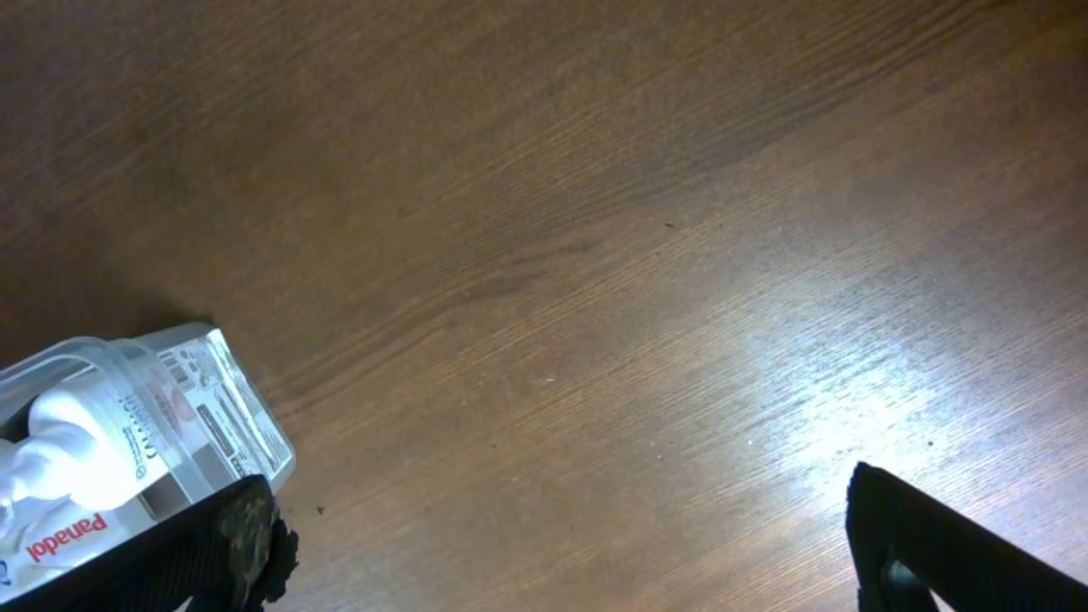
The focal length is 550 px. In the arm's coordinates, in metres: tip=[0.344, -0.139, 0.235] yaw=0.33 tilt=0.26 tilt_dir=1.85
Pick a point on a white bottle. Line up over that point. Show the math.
White bottle: pixel (89, 459)
Spot straight below the gripper: (536, 295)
Gap right in the picture: about -0.200 m
Gap up in the picture: about -0.060 m
Picture right, in the arm's axes = (cos(yaw), sin(yaw)) = (cos(0.33), sin(0.33)) = (0.946, 0.324)
Picture up, in the arm's axes = (-sin(yaw), cos(yaw)) = (-0.324, 0.946)
Move = gap right * picture right + gap up * picture up = -0.200 * (0.946, 0.324) + (-0.060) * (-0.324, 0.946) = (-0.170, -0.122) m
Goal = tip + move = (0.344, -0.139) + (-0.170, -0.122) = (0.174, -0.261) m
Distance to move = sqrt((-0.170)^2 + (-0.122)^2) = 0.209 m
Lined up already (within 0.02 m)? 0.209 >= 0.02, so no
